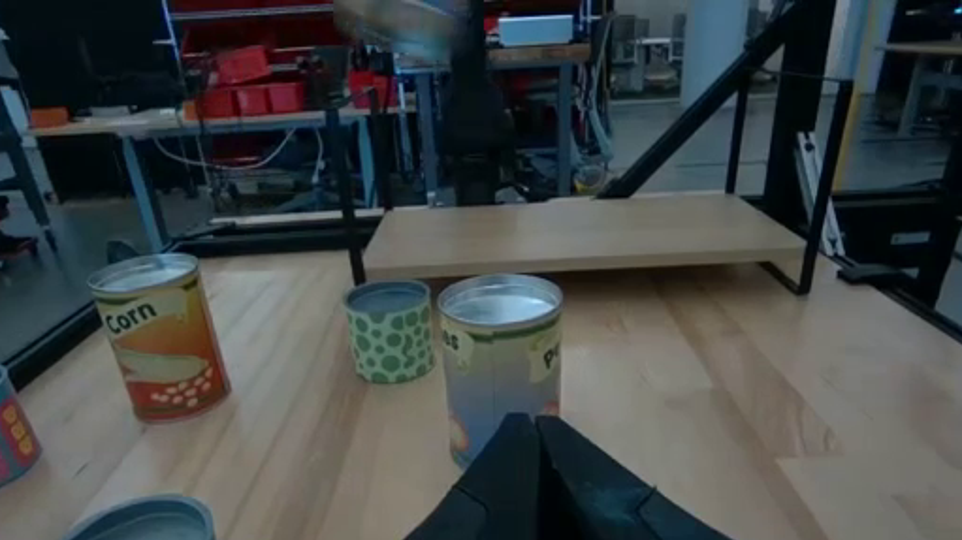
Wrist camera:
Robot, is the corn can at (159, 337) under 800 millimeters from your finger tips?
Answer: yep
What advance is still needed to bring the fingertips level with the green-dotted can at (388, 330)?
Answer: 32.0 centimeters
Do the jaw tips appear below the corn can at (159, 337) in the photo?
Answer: yep
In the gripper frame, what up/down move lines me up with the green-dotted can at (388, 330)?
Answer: 8.5 centimeters down
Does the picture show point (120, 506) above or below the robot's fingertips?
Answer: below
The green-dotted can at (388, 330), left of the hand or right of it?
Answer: left
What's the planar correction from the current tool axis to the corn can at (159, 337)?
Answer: 22.9 centimeters left, then 7.7 centimeters down
